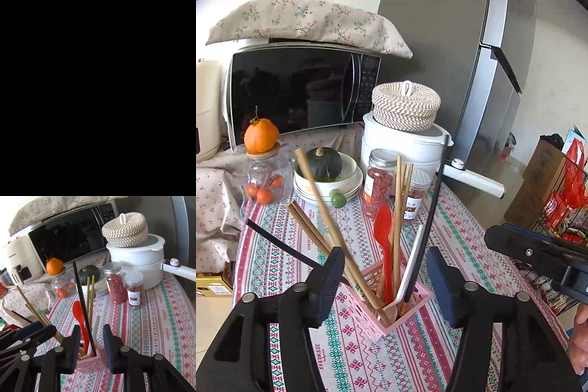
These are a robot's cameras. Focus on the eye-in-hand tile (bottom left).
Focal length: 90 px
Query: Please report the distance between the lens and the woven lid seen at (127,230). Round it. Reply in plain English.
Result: Approximately 28 centimetres.
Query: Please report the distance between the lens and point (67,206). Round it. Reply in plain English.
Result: Approximately 39 centimetres.
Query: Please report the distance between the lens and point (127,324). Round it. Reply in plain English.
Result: Approximately 34 centimetres.
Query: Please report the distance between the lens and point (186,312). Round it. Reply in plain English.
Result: Approximately 29 centimetres.
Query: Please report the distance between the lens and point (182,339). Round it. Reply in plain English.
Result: Approximately 23 centimetres.
